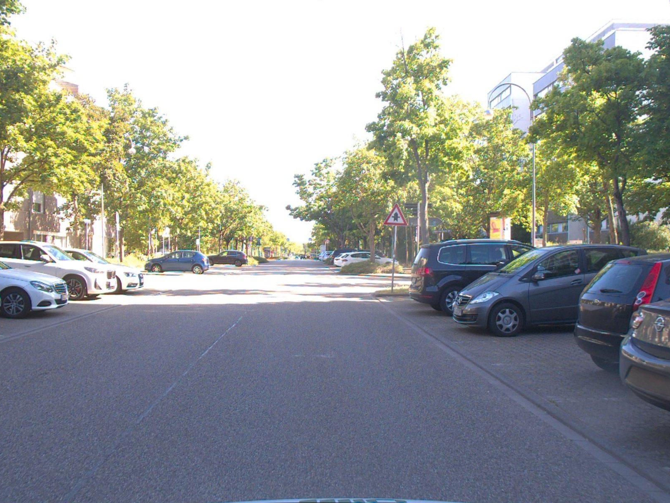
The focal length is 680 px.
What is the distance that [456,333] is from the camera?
42.5 ft

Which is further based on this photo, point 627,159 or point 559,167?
point 559,167

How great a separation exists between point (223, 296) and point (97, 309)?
19.4 ft

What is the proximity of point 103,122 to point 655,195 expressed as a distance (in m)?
22.5

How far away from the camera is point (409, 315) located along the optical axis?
1650cm

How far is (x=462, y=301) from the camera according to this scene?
13.1 metres

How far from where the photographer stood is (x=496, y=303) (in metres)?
12.3

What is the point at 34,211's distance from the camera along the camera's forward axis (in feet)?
144

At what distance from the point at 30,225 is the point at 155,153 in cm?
929

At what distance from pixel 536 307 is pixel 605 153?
10.1m

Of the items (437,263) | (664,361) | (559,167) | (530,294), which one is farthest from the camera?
(559,167)

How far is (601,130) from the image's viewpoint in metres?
19.8

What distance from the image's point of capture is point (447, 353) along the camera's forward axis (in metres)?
10.5

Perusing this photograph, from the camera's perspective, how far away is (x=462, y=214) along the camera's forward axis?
5186 centimetres

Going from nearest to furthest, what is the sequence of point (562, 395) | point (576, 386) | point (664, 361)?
1. point (664, 361)
2. point (562, 395)
3. point (576, 386)

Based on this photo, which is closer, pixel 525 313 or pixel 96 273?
pixel 525 313

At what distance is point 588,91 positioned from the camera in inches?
750

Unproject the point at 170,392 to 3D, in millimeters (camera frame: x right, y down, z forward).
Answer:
(-1765, 1444, 7233)

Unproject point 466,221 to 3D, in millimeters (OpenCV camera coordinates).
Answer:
(9939, -2202, 51457)

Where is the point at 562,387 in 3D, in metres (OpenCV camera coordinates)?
(2.60, 1.49, 7.80)

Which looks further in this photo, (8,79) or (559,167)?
(559,167)

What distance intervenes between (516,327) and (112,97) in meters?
37.6

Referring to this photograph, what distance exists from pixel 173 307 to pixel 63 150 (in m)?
14.4
